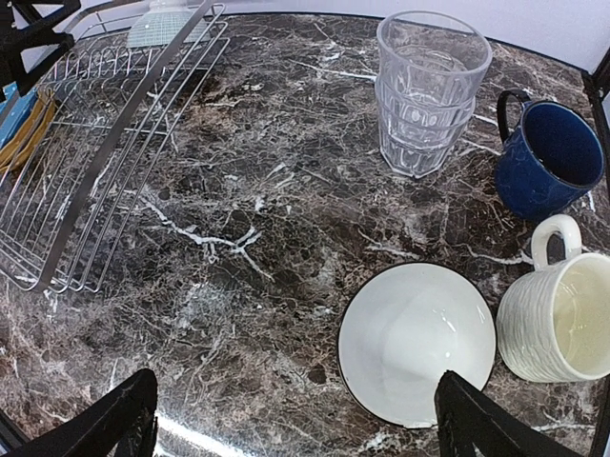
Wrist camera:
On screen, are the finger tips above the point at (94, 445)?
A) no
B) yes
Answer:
B) yes
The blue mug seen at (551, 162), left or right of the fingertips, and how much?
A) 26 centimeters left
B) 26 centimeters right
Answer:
B) 26 centimeters right
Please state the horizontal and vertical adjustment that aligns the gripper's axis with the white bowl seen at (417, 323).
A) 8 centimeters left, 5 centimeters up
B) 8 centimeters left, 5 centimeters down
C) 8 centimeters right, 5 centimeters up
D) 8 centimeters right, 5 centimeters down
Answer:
D) 8 centimeters right, 5 centimeters down
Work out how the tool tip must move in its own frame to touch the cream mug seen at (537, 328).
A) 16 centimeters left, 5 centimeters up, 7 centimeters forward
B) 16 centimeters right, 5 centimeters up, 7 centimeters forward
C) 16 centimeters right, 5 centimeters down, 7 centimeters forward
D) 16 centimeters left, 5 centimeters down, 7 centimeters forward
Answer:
C) 16 centimeters right, 5 centimeters down, 7 centimeters forward
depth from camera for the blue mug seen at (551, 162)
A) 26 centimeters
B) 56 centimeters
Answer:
A) 26 centimeters
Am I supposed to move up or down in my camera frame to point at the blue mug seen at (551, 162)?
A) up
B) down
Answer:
A) up
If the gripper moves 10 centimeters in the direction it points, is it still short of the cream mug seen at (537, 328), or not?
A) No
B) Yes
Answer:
A) No
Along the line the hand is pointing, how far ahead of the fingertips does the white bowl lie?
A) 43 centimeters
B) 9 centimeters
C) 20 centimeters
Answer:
B) 9 centimeters
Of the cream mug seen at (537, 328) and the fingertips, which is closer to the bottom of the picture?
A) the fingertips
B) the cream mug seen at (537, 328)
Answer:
A) the fingertips
